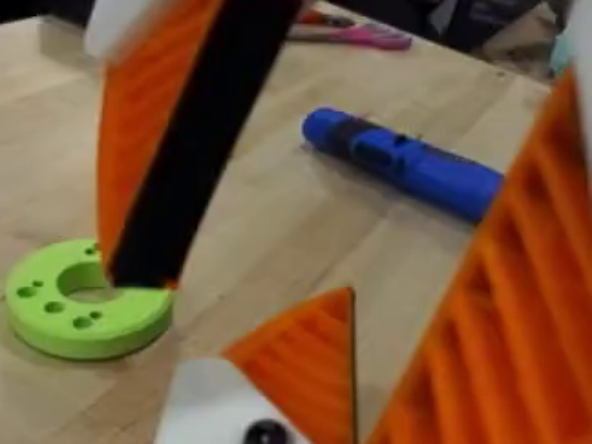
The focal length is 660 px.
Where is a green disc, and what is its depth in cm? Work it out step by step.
Pixel: (79, 331)
Edge pixels: (19, 265), (143, 346)
Size in the image = sqrt((143 - 19)**2 + (346 - 265)**2) = 148 px
True size ~ 8.5 cm
Depth = focal length * true size / size in the image = 660 * 8.5 / 148 = 37.9 cm
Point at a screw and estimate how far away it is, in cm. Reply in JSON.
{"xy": [267, 443], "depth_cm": 10.4}
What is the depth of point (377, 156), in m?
0.573
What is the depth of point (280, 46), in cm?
17.8
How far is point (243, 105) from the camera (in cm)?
17.8
